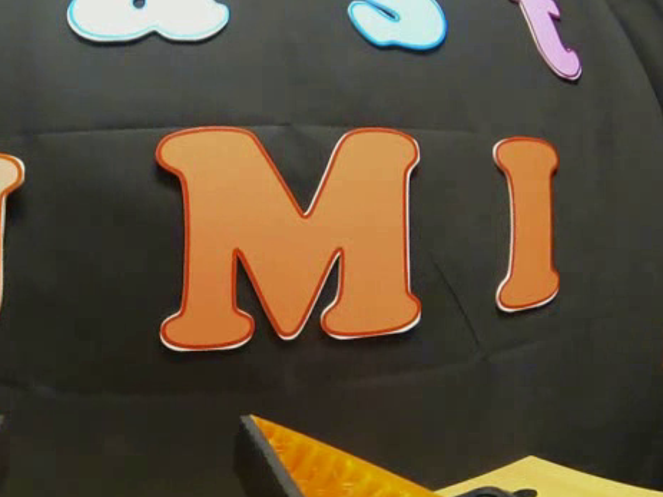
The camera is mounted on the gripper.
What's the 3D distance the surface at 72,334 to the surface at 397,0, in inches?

32.8 in.

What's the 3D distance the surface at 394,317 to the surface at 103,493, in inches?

21.5 in.

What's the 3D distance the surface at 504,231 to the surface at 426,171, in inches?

7.9 in.

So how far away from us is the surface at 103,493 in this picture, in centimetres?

56.8 cm.

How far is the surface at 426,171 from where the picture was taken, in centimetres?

72.2 cm.

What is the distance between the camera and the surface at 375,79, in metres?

0.707 m.

